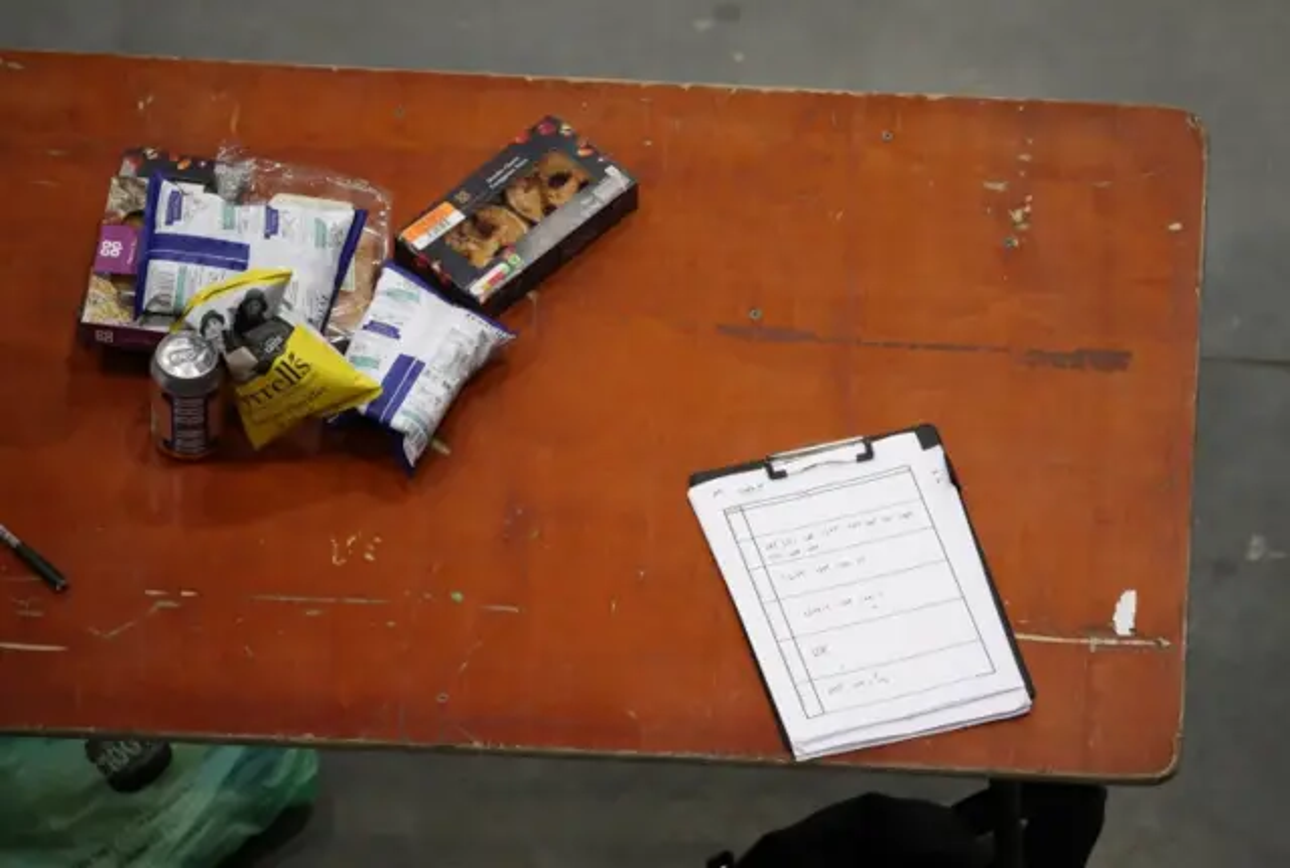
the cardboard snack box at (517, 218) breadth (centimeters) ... 12
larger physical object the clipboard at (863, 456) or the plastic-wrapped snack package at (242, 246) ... clipboard
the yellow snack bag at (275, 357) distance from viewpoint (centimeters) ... 197
